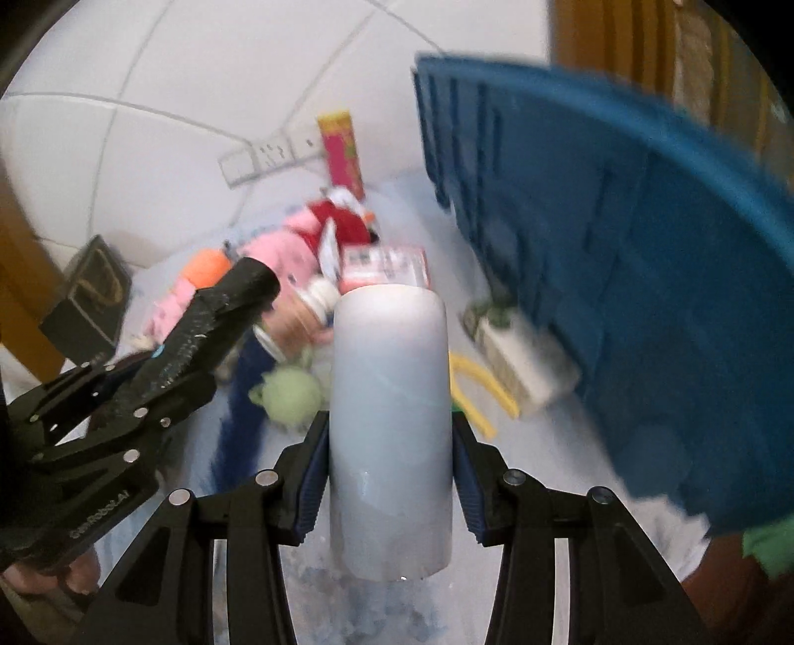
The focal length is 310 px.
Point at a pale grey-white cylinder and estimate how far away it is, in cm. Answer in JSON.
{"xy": [391, 437], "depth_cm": 9.3}
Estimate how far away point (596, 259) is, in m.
0.16
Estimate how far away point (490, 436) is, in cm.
28.6
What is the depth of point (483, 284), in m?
0.42
